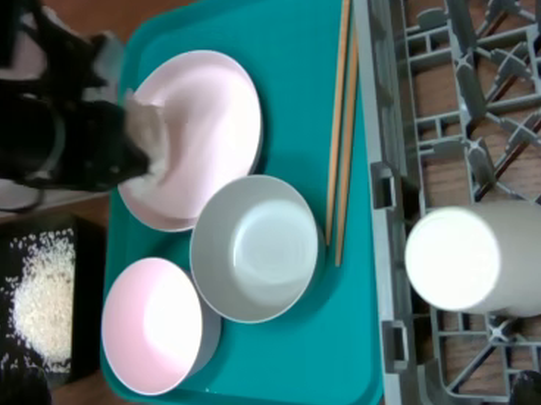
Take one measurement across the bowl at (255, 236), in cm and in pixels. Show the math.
Real size: about 11.5 cm
Edge pixels: (207, 202), (300, 295)
Size in pixels = sqrt((300 - 207)^2 + (295 - 202)^2) = 132 px
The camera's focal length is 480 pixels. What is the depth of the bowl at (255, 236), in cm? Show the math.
Distance from the camera = focal length * real size / size in pixels = 480 * 11.5 / 132 = 41.8 cm
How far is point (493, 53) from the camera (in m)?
0.339
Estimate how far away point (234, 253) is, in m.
0.442
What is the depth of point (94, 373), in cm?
51.7
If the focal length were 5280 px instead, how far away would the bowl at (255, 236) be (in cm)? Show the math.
Distance from the camera = focal length * real size / size in pixels = 5280 * 11.5 / 132 = 460.0 cm
